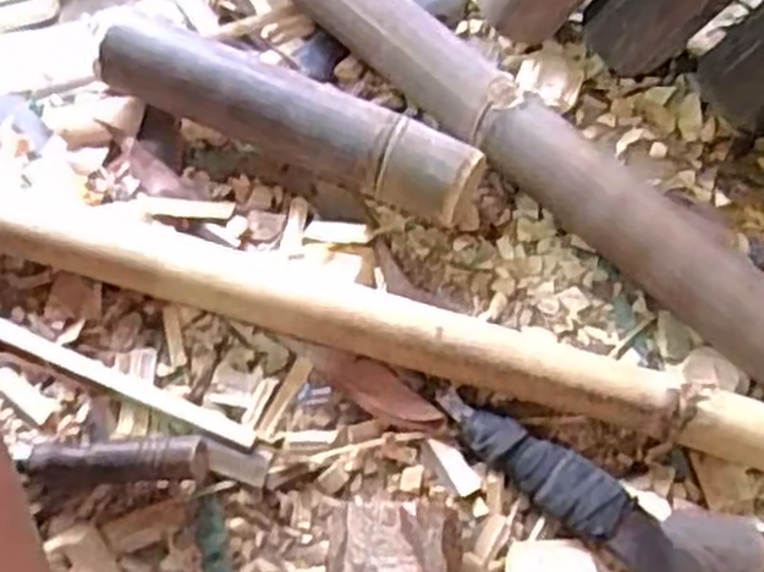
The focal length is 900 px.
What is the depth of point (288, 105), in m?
0.586
